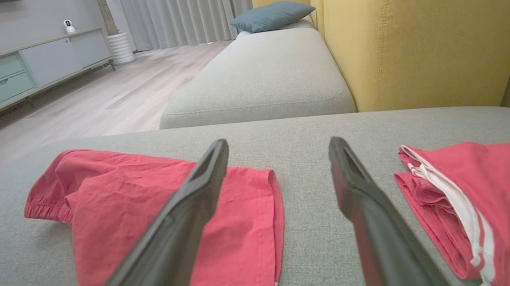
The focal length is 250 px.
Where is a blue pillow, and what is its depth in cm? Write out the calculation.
Pixel: (268, 18)
Opposite edges: (237, 27), (308, 5)
Size in the image = sqrt((308 - 237)^2 + (27 - 5)^2) = 74 px
Real size ≈ 52.8 cm
Depth = focal length * real size / size in the image = 250 * 52.8 / 74 = 178.4 cm
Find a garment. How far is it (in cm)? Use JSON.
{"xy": [102, 191], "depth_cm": 22.3}
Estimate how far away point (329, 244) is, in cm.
23.9
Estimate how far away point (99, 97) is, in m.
2.111
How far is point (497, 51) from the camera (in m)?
0.499
